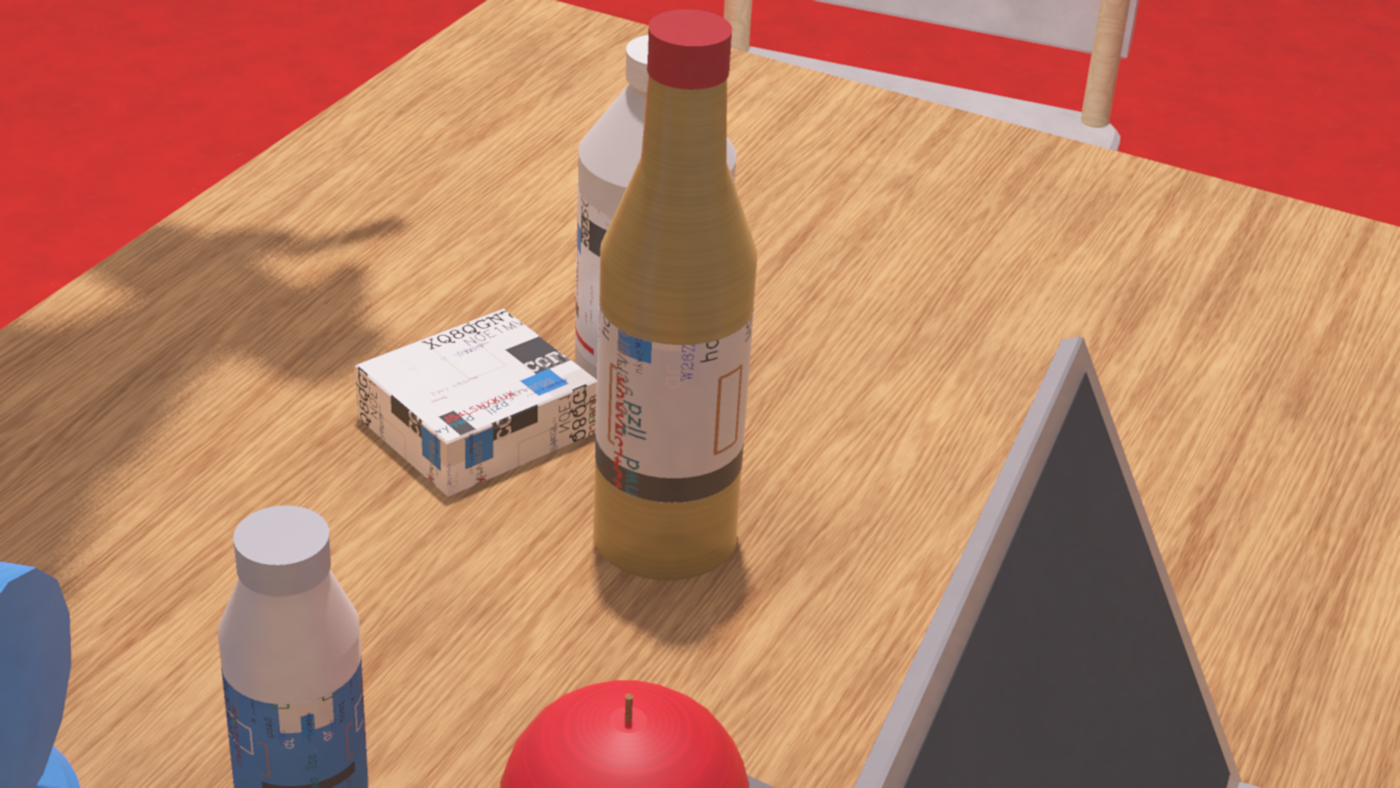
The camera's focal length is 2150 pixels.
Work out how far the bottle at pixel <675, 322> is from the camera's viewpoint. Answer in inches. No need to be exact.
32 inches or so.
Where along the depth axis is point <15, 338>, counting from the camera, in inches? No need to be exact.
Roughly 39 inches from the viewpoint.
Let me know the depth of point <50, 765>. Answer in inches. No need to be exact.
It's 29 inches away.
